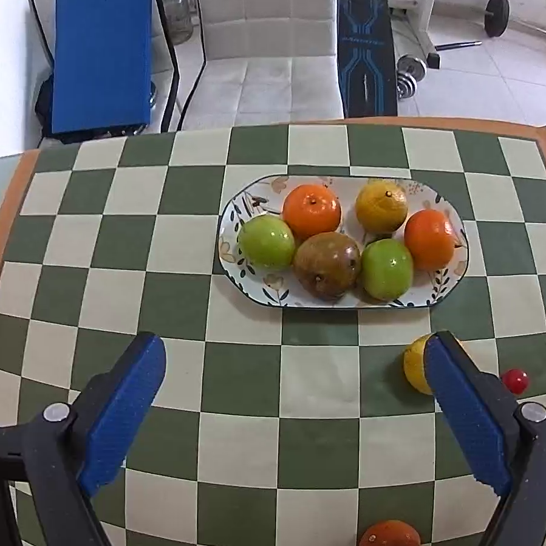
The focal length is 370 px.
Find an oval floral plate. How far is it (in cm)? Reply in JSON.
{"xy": [452, 273], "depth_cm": 37.7}
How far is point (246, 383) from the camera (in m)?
0.35
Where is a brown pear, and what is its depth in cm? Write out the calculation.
Position in the image: (328, 265)
Endpoints: (301, 282), (358, 246)
Apparent size = √((358 - 301)² + (282 - 246)²) = 67 px
Real size ≈ 6.3 cm
Distance = focal length × real size / apparent size = 370 × 6.3 / 67 = 34.8 cm
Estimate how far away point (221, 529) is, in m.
0.28
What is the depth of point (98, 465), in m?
0.06
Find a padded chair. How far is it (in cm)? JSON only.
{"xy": [269, 33], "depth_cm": 96.8}
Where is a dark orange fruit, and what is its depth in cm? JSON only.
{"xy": [389, 543], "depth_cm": 23.1}
